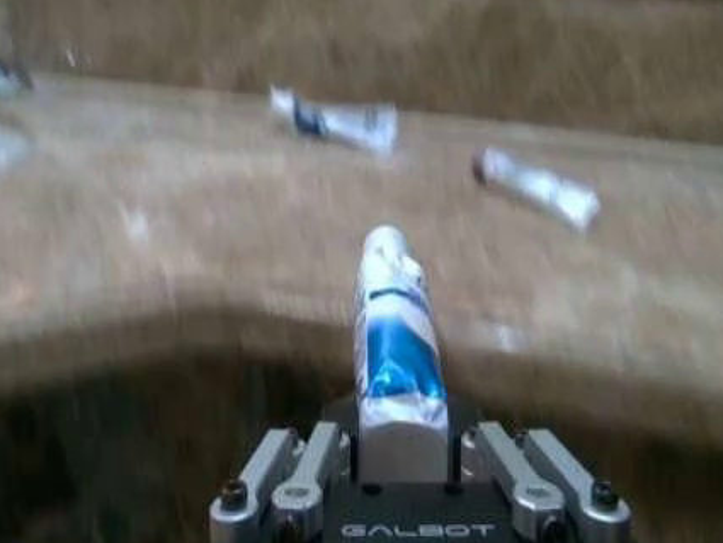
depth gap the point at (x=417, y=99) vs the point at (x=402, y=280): 434 mm
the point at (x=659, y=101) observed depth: 611 mm
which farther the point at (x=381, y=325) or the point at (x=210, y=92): The point at (x=210, y=92)
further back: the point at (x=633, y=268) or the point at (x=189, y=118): The point at (x=189, y=118)
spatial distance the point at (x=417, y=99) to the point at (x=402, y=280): 467 mm
